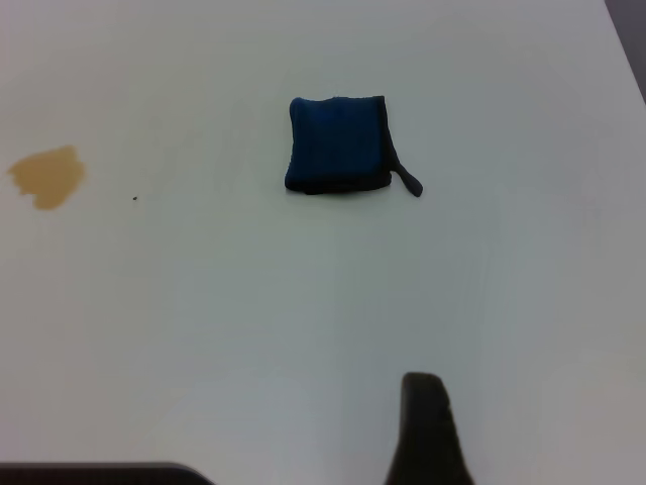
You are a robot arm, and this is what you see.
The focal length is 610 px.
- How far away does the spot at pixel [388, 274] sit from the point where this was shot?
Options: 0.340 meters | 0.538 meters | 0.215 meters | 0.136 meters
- 0.538 meters
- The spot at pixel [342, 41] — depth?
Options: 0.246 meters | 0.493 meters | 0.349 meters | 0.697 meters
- 0.697 meters
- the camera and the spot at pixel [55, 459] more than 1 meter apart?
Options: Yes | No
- No
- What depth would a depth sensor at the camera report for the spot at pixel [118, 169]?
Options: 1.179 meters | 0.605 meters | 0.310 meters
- 0.605 meters
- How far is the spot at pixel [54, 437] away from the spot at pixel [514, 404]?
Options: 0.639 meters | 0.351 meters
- 0.351 meters
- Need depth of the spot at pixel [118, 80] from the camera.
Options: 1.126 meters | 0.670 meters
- 0.670 meters
